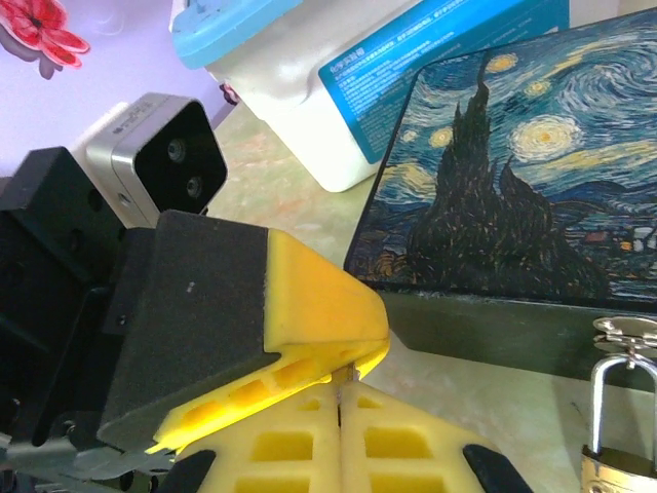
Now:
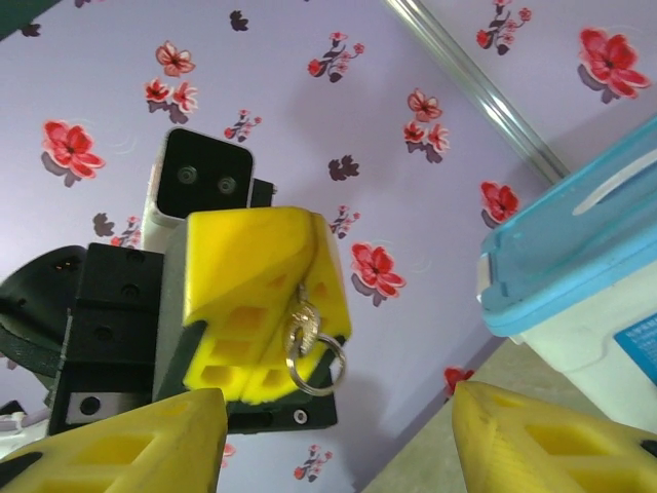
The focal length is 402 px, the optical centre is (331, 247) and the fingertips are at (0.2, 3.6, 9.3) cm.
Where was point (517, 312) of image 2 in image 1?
[215, 30]
